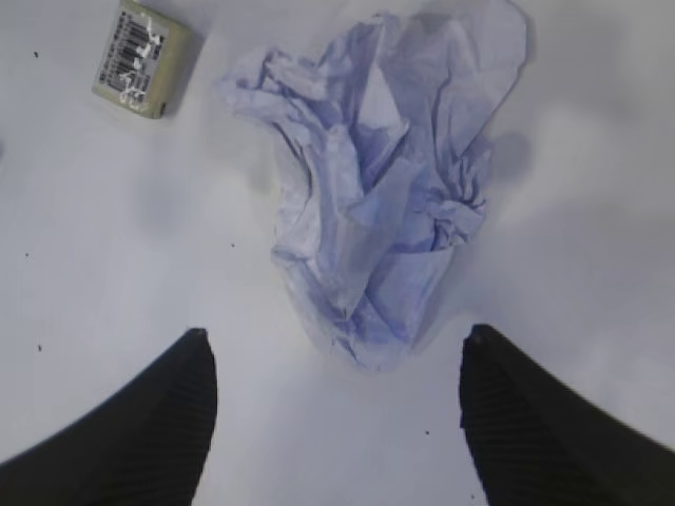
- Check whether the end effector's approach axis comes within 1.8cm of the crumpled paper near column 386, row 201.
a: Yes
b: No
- b
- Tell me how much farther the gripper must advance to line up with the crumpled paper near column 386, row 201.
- 2.5cm.
